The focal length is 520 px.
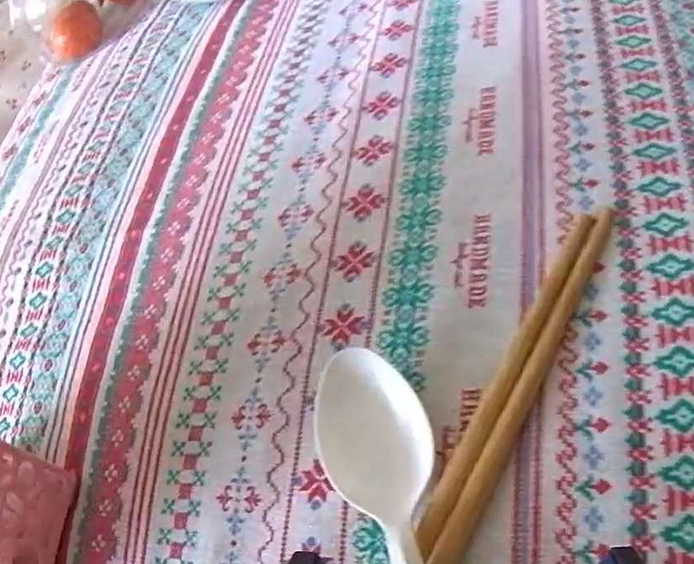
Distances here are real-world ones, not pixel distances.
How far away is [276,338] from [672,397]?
0.144 metres

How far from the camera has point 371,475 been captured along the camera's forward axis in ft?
0.599

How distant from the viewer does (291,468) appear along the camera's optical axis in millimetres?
206

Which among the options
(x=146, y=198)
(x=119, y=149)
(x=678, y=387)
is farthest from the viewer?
(x=119, y=149)

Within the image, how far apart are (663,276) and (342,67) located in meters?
0.200

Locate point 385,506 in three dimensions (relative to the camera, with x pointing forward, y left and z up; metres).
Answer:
(0.175, -0.010, -0.066)

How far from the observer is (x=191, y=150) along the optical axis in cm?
32.5

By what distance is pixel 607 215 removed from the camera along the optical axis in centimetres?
20.5

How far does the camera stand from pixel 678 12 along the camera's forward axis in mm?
253

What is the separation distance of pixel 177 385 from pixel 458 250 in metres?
0.124

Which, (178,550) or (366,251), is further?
(366,251)

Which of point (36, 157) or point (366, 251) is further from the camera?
point (36, 157)

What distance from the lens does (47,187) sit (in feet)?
1.227

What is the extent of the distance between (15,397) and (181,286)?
0.116 m

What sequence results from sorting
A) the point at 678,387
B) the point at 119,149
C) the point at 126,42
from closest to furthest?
1. the point at 678,387
2. the point at 119,149
3. the point at 126,42

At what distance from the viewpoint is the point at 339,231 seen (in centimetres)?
25.3

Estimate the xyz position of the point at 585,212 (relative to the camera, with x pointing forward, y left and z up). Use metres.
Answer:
(0.213, -0.085, 0.027)

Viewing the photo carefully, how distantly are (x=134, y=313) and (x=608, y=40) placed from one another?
252 mm

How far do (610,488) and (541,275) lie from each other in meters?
0.078

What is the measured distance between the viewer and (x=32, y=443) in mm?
268

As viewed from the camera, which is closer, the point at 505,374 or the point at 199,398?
the point at 505,374

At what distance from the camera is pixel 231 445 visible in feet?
0.719

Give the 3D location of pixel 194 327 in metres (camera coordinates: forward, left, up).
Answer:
(0.258, 0.065, -0.018)
